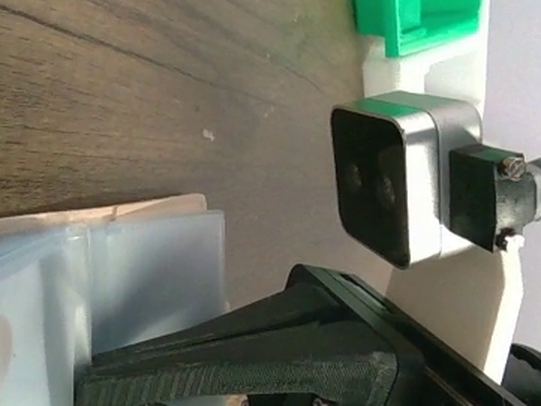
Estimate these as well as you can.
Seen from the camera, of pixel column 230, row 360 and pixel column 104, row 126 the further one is pixel column 104, row 126.
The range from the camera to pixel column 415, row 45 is 42 centimetres.
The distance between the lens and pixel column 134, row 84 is 18 centimetres.
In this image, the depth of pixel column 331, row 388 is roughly 15 centimetres.
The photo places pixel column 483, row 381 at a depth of 15 centimetres.
